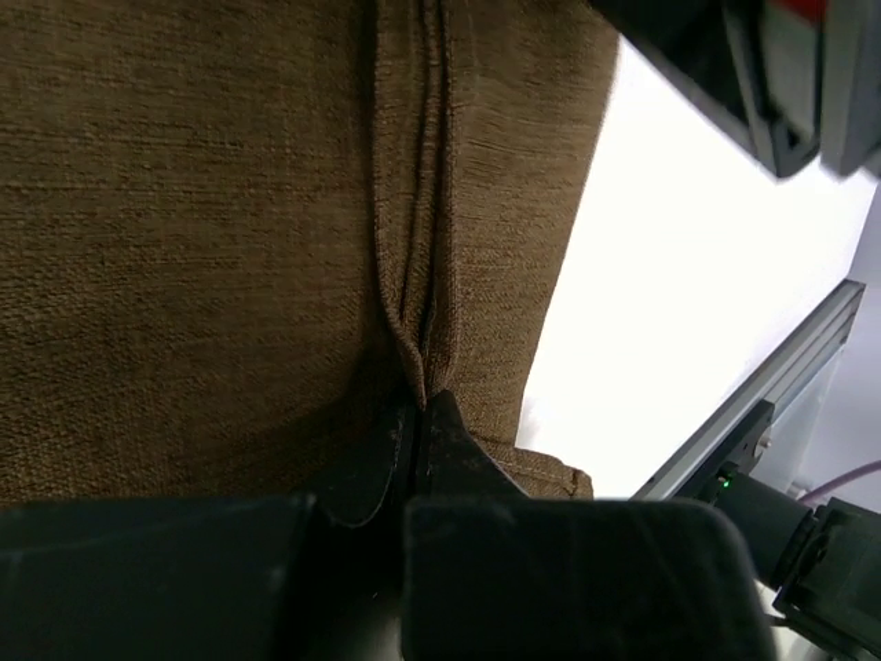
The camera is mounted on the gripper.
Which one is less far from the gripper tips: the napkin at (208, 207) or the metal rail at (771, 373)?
Measured against the napkin at (208, 207) and the metal rail at (771, 373), the gripper tips sit closer to the napkin.
